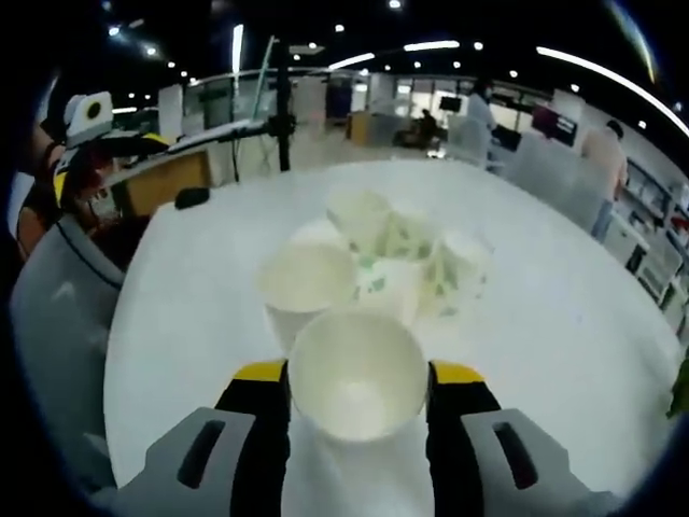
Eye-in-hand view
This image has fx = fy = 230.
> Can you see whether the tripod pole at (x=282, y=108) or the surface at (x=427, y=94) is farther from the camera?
The surface at (x=427, y=94) lies farther out.
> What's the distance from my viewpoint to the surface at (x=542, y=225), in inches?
18.5 inches.
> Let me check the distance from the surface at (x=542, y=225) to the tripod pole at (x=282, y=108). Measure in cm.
It comes to 82.9 centimetres.
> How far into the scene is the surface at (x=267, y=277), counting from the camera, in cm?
That's 15.0 centimetres.
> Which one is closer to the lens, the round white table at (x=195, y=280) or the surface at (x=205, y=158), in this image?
the round white table at (x=195, y=280)
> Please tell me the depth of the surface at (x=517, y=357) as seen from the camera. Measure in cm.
Roughly 18.4 centimetres from the viewpoint.
